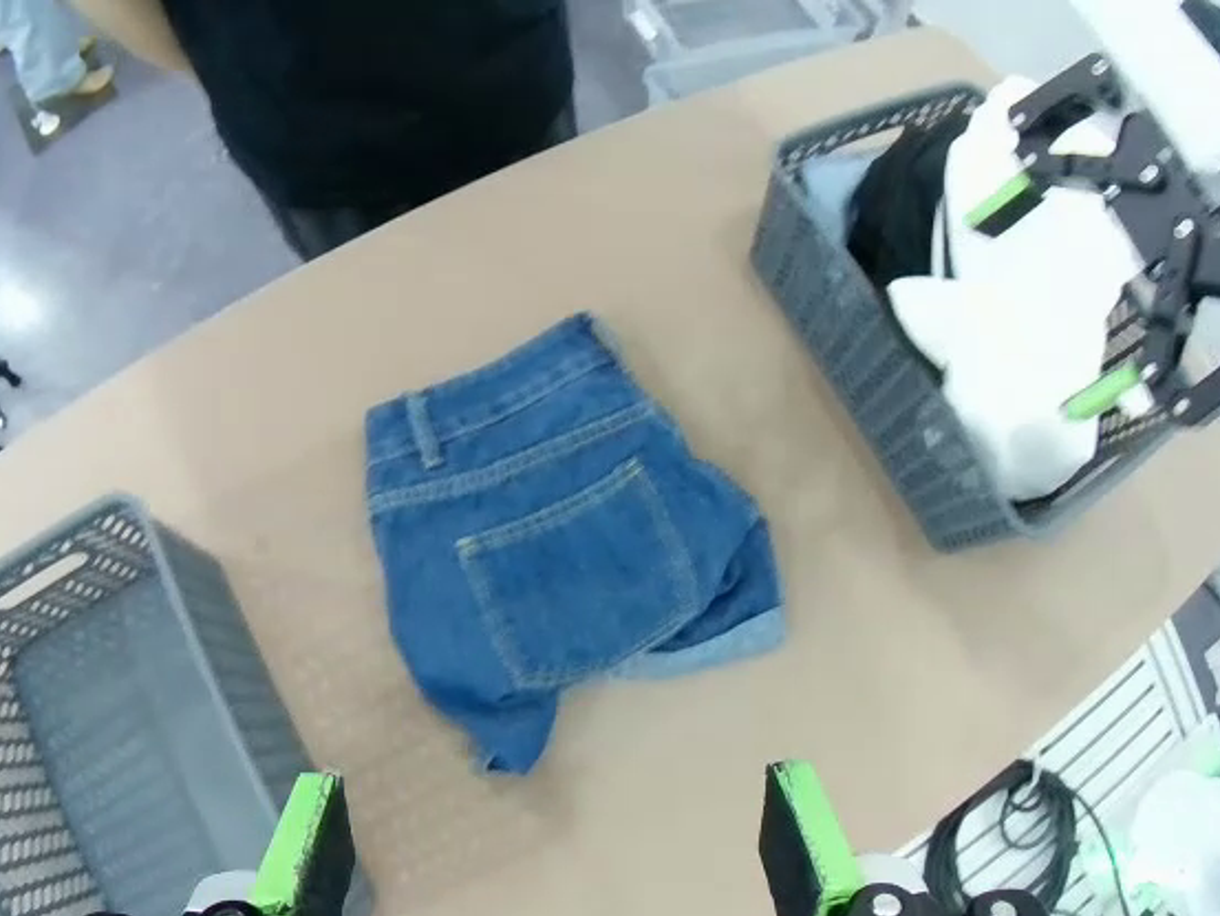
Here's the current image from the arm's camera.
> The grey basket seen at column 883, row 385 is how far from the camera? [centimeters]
48.0 centimeters
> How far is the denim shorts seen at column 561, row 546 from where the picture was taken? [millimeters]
502 millimeters
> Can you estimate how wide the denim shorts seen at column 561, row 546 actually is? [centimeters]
22.3 centimeters
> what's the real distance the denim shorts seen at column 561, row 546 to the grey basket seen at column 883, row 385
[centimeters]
23.5 centimeters
